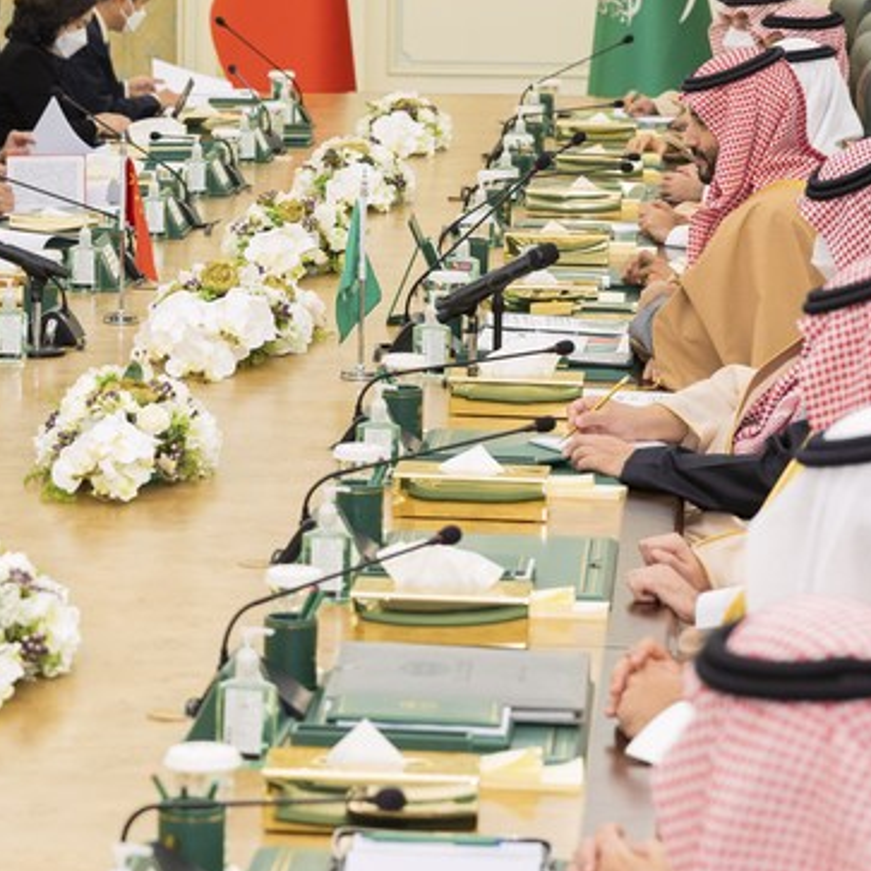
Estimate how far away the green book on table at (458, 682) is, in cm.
336.1
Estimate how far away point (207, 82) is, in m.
9.95
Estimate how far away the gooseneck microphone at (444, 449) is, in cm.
404.3
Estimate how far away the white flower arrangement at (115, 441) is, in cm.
438.3
